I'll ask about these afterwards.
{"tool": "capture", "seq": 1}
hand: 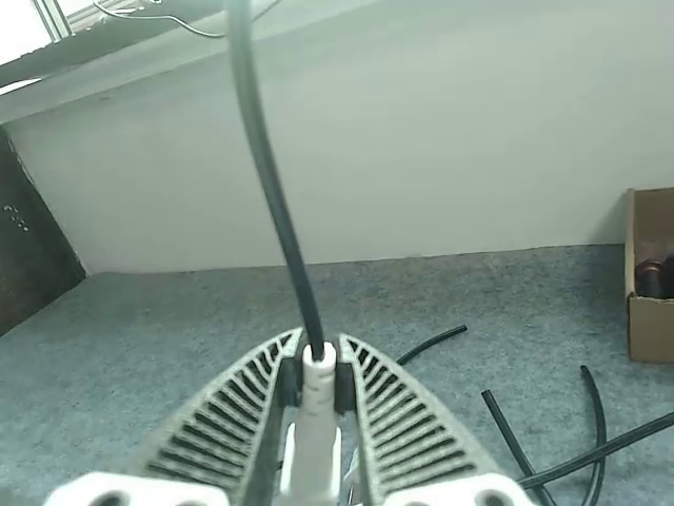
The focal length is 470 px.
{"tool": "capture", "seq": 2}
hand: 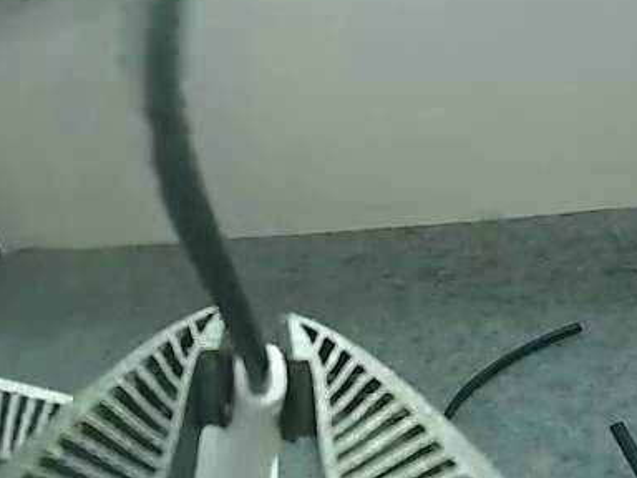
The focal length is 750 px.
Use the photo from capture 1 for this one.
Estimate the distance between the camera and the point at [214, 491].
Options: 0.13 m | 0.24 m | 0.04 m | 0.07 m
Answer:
0.07 m
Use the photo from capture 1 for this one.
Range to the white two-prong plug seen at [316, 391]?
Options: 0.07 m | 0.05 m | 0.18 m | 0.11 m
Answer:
0.11 m
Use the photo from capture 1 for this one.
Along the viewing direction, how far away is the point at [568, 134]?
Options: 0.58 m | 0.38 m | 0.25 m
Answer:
0.38 m
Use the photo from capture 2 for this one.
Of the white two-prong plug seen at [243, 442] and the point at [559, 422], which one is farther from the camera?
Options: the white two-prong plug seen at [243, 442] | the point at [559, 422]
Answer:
the point at [559, 422]
